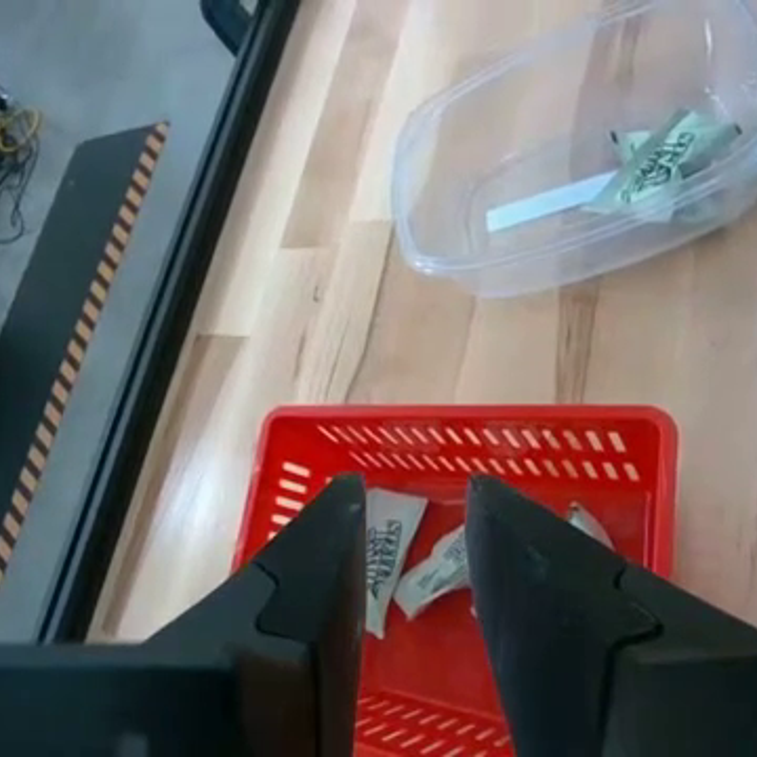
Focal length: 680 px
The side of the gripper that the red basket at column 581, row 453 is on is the right.
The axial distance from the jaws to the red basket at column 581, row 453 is 11 centimeters.
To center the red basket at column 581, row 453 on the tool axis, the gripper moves 6 centimeters right and 4 centimeters down.
